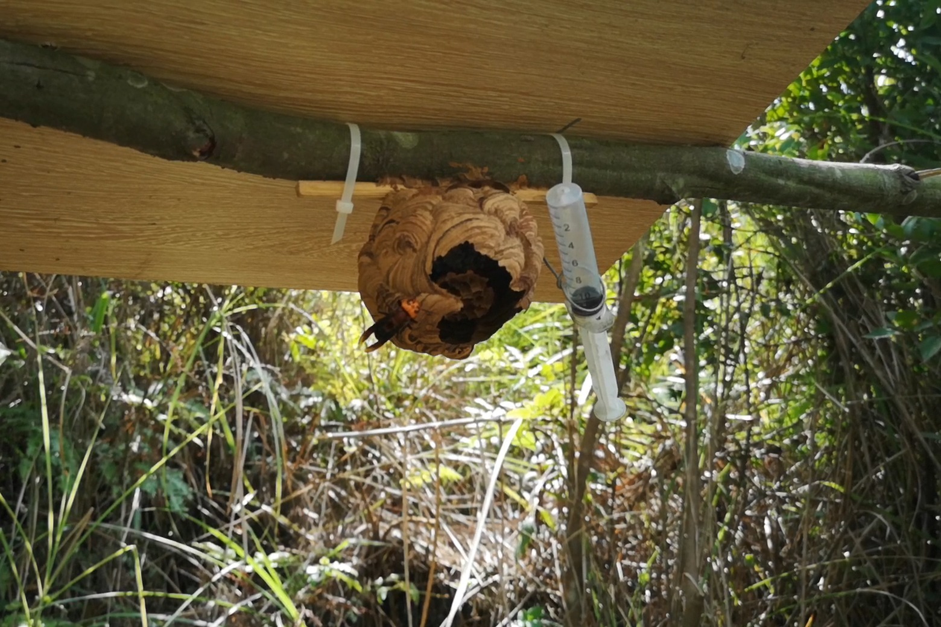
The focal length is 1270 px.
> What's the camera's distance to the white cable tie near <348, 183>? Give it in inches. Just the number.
27.3
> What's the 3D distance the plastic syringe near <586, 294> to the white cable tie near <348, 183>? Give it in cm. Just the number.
14.5
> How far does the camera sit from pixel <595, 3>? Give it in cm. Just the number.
62.1
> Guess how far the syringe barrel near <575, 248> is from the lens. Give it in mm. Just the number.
702
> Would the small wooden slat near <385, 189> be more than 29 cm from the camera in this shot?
Yes
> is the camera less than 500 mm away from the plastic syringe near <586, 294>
No
